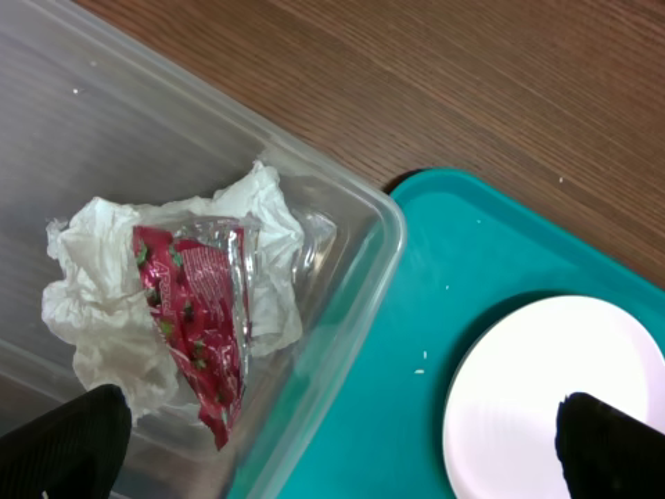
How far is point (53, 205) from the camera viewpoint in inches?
11.02

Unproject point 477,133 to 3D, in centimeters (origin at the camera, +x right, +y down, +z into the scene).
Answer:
(10.5, -8.4, 32.4)

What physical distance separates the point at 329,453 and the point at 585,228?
0.256 meters

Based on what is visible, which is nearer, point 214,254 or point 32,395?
point 214,254

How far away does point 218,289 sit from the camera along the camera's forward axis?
9.63 inches

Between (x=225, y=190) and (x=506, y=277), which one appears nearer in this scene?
(x=225, y=190)

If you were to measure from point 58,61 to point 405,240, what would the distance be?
0.800 ft

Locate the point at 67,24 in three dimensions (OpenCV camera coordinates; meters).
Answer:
(-0.160, -0.136, 0.274)

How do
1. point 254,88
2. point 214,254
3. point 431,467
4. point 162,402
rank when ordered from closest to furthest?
point 214,254 → point 162,402 → point 254,88 → point 431,467

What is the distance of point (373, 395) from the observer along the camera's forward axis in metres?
0.315

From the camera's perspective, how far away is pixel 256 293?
0.859ft

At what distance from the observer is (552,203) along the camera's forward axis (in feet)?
1.101

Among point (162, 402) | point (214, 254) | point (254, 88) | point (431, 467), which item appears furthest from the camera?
point (431, 467)

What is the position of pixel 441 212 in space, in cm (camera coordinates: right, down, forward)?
(7.7, -2.6, 31.8)

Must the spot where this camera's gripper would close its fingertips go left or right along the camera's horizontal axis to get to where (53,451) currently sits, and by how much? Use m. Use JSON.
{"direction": "left", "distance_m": 0.046}

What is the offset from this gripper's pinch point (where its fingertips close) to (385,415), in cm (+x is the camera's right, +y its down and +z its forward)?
(3.6, 8.3, 22.2)

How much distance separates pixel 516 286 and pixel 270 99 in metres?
0.220

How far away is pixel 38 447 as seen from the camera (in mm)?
69

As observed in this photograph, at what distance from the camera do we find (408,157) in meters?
0.317

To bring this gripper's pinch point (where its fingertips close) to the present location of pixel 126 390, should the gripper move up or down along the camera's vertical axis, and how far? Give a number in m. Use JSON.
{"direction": "down", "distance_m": 0.047}

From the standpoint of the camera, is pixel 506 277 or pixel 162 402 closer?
pixel 162 402

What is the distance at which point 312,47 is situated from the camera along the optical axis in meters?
0.304

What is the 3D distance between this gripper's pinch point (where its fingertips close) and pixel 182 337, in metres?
0.177

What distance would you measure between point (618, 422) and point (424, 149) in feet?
0.865

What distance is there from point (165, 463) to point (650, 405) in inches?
14.29

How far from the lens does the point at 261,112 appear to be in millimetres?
300

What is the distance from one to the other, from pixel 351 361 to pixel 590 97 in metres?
0.270
